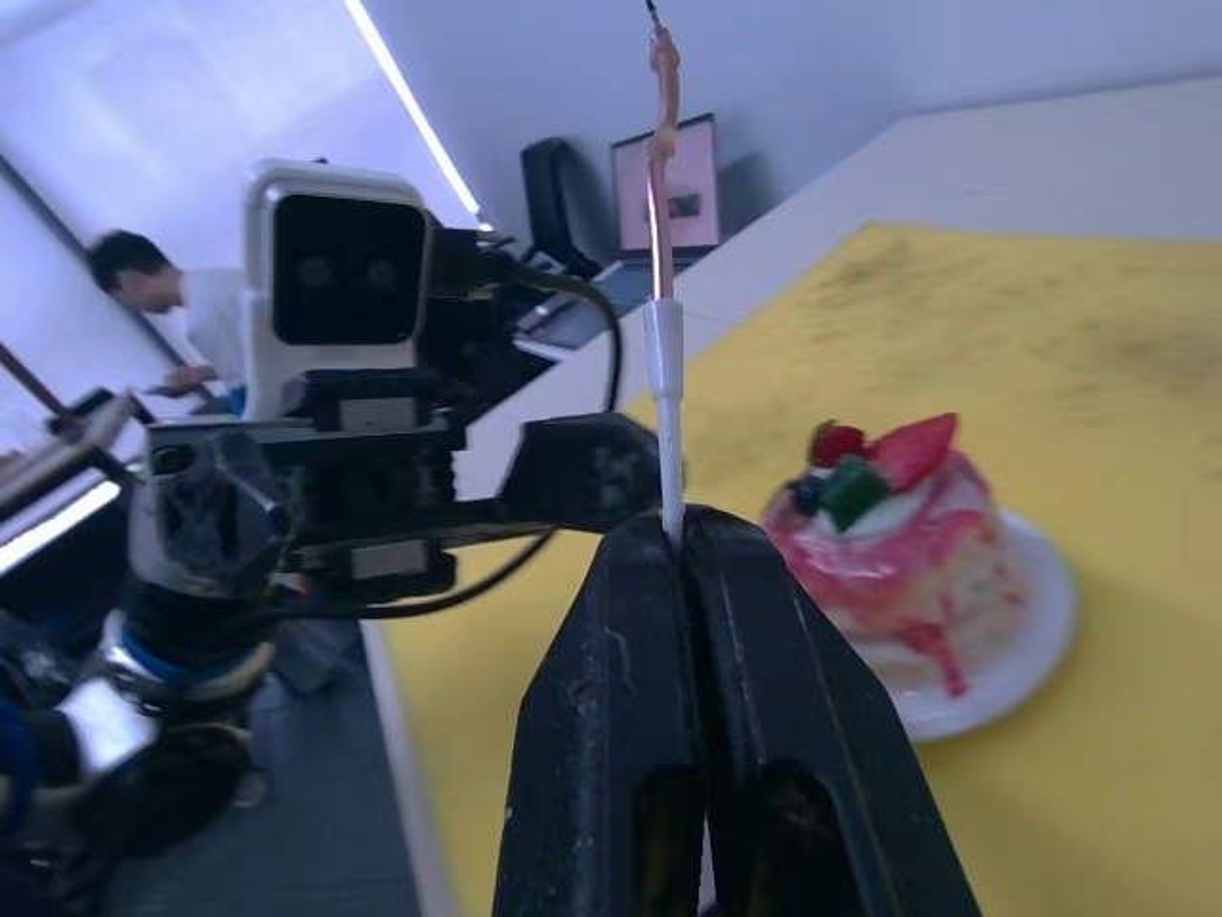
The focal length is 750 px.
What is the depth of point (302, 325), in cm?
19.8
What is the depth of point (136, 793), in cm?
30.6
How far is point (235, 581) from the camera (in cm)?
16.1
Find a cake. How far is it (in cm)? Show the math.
Pixel: (898, 526)
Endpoints: (837, 422), (963, 697)
Size in pixels = sqrt((963 - 837)**2 + (697 - 422)**2) = 302 px
True size ~ 10.3 cm
Depth = focal length * true size / size in pixels = 750 * 10.3 / 302 = 25.6 cm
